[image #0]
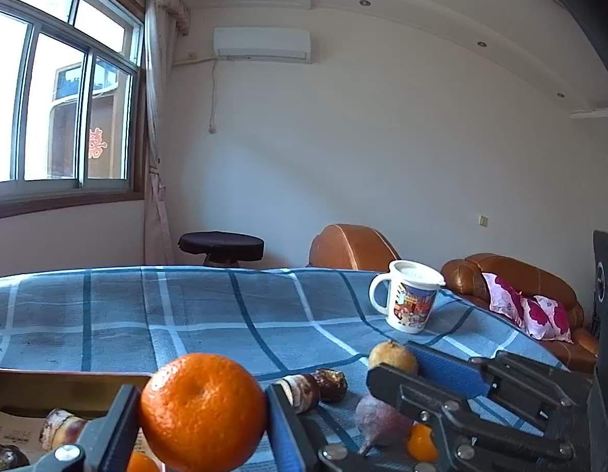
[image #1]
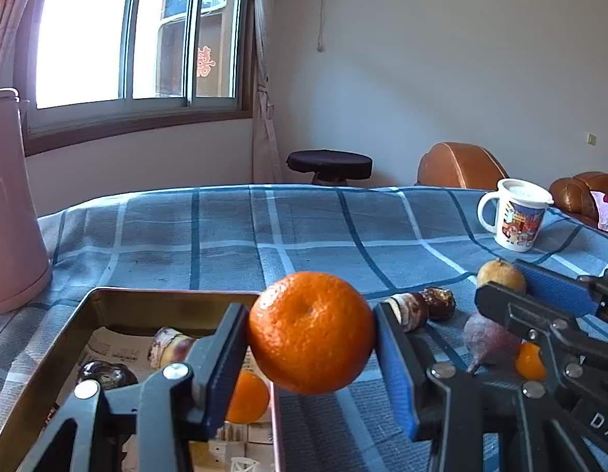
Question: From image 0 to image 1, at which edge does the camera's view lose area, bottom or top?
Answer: top

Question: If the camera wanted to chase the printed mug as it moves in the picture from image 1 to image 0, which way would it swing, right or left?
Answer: left

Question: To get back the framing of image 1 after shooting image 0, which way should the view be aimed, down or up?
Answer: down

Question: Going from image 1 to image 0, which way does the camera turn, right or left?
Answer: right

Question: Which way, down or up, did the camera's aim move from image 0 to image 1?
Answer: down

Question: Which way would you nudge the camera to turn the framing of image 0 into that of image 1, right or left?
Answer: left

